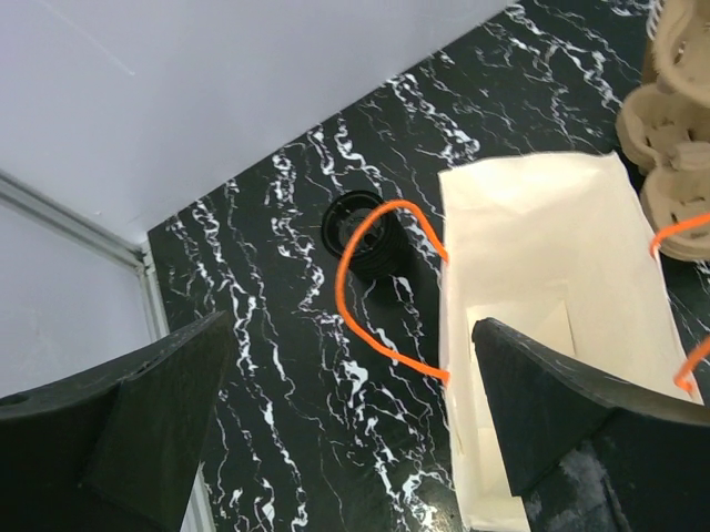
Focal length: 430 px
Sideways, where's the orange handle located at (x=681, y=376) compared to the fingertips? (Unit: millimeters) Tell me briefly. Maybe 152 millimetres right.
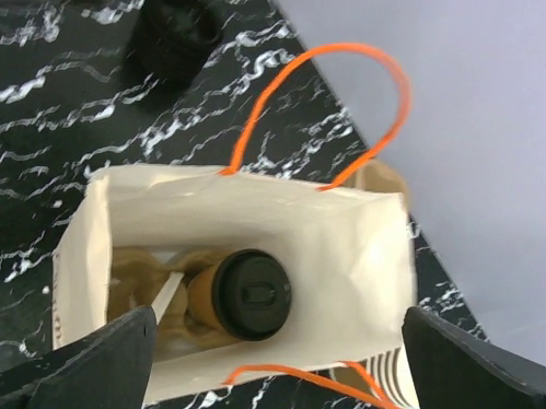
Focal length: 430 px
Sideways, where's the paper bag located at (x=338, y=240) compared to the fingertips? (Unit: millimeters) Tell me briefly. Maybe 49 millimetres right.
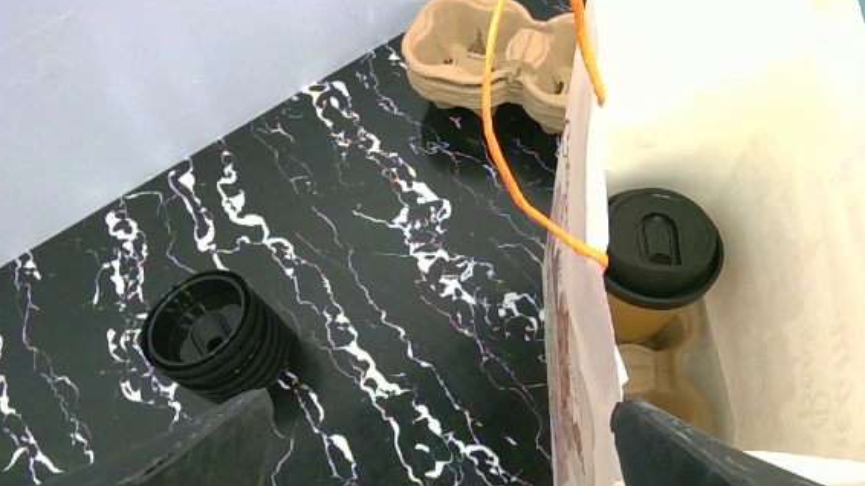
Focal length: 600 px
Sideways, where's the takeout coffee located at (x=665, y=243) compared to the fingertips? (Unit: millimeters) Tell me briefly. Maybe 135 millimetres right.
